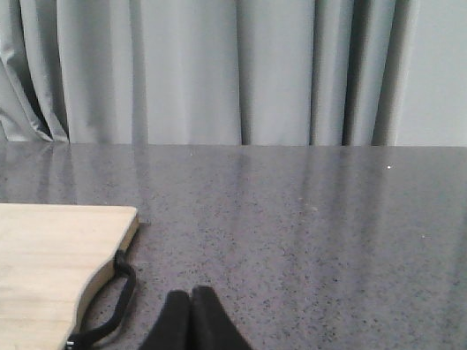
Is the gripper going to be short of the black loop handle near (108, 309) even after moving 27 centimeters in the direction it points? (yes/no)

no

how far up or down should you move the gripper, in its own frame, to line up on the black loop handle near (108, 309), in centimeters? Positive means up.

-9.7

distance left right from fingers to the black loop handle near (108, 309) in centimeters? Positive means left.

+5.6

